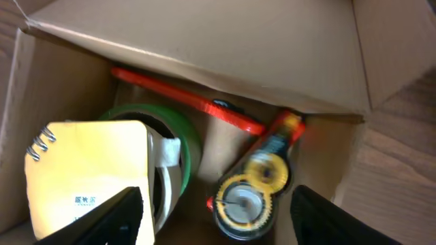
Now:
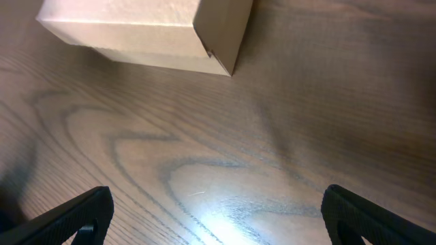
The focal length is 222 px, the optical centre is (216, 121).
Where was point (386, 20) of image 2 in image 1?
out of view
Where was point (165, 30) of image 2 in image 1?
out of view
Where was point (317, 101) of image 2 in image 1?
out of view
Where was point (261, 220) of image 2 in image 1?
out of view
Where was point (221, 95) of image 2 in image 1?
out of view
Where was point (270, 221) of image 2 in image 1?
out of view
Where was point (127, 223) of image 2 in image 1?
out of view
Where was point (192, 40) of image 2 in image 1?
out of view
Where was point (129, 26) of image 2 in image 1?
out of view
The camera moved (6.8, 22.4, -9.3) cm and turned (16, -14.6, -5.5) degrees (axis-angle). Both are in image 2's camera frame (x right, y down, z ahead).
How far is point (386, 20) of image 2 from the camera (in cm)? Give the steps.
In image 1: out of view, so can't triangulate
Depth ≈ 20.7 cm
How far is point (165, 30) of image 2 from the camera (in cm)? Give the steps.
In image 1: out of view, so can't triangulate
Depth ≈ 17.4 cm
